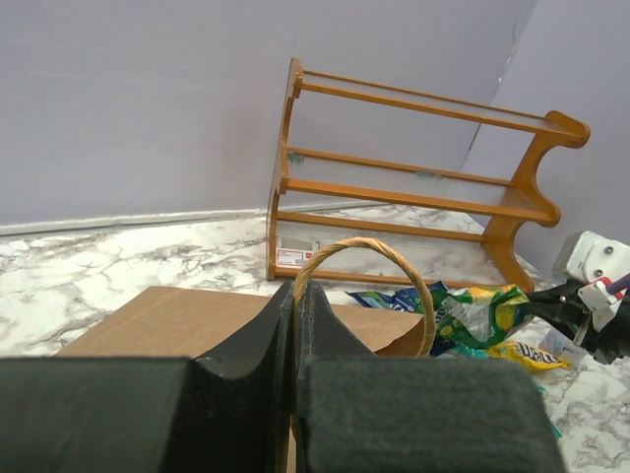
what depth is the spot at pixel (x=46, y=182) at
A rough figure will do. 60cm
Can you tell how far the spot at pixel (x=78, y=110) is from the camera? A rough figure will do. 56cm
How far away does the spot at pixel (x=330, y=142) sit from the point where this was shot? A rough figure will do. 79cm
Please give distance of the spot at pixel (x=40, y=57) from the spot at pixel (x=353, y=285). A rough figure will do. 56cm
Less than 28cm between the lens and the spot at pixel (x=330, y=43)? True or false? false
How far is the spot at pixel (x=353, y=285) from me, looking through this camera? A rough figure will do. 66cm
